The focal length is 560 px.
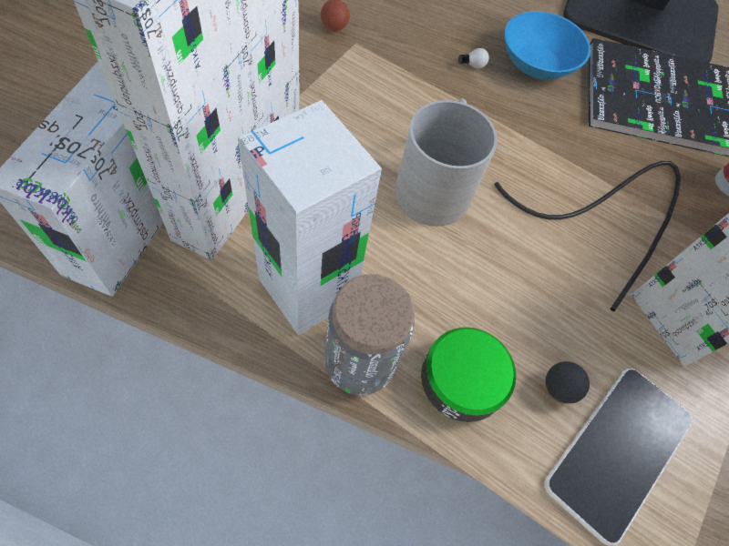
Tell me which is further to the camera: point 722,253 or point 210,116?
point 722,253

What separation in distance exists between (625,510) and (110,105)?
22.37 inches

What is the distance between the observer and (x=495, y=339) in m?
0.532

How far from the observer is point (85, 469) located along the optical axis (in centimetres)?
114.1

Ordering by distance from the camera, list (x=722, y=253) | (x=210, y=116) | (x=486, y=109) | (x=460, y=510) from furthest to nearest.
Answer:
1. (x=460, y=510)
2. (x=486, y=109)
3. (x=722, y=253)
4. (x=210, y=116)

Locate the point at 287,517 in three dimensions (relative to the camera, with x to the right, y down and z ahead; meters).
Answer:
(-0.156, 0.497, 1.135)

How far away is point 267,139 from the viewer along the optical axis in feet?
1.268

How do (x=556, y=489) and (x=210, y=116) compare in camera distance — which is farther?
(x=556, y=489)

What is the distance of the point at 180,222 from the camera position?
0.537 meters

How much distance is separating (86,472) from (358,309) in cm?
97.7

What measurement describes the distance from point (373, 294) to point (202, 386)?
0.912 m

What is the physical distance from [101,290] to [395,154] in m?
0.358

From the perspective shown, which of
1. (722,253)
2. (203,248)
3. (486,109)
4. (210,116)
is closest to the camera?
(210,116)

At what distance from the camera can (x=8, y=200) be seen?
1.427 feet

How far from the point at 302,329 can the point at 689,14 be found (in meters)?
0.766

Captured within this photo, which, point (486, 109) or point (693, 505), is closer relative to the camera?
point (693, 505)

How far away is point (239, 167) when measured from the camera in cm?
54.3

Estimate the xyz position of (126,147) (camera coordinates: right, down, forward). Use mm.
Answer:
(-205, -108, 480)

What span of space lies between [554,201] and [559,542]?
0.837 metres

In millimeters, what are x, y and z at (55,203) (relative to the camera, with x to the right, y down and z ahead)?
(-233, -52, 421)

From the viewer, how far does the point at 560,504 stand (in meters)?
0.498

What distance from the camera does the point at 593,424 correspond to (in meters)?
0.530

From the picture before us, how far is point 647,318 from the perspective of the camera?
1.965 feet
